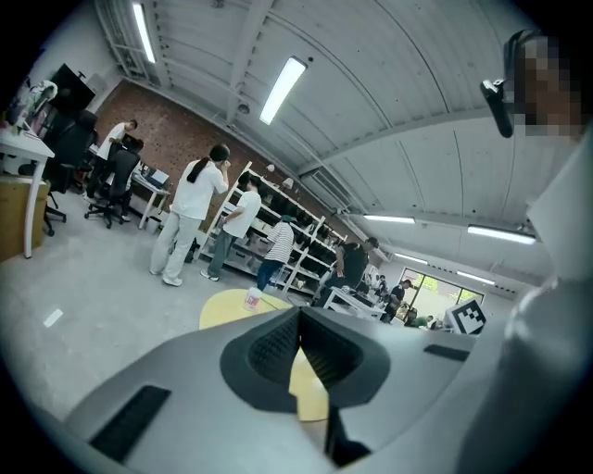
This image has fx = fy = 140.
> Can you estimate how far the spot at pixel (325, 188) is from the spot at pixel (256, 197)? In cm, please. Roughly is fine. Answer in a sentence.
Taking depth into account, the spot at pixel (256, 197) and the spot at pixel (325, 188) are 186 centimetres apart.
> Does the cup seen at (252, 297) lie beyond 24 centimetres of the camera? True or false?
True.
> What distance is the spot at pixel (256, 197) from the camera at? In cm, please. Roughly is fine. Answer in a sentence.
In this image, the depth of the spot at pixel (256, 197) is roughly 187 centimetres.
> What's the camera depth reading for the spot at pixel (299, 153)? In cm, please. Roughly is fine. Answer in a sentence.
Along the camera's viewing axis, the spot at pixel (299, 153) is 285 centimetres out.
